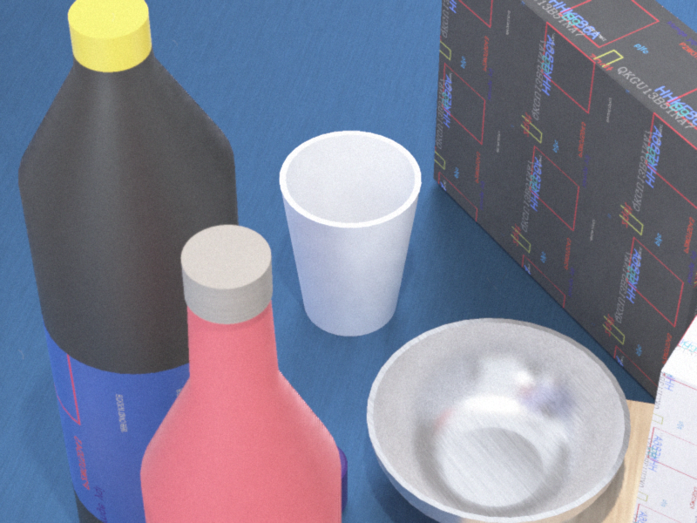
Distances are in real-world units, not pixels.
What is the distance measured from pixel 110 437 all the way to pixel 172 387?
0.045 metres

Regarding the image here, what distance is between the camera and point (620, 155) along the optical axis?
2.856ft

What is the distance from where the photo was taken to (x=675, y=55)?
861 millimetres

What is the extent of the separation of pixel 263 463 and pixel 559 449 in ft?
1.002

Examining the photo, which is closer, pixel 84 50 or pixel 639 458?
pixel 84 50

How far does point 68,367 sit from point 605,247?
0.302 metres

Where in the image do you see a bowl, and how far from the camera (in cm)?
(497, 423), 92.0 cm

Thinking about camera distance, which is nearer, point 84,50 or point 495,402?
point 84,50

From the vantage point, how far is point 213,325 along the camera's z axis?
23.43 inches

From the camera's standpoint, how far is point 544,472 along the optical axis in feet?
2.945

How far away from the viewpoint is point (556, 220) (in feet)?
3.117

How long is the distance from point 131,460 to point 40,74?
0.408 m

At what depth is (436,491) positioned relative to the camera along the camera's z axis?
888 millimetres

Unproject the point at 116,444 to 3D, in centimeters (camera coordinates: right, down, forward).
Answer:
(-10.2, 8.1, 78.3)

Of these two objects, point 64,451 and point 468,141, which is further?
point 468,141

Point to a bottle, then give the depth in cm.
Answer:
(118, 245), 69.2 cm

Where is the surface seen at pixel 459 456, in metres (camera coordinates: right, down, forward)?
(0.057, 0.099, 0.905)

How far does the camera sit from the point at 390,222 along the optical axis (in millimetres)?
902

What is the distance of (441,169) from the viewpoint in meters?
1.041
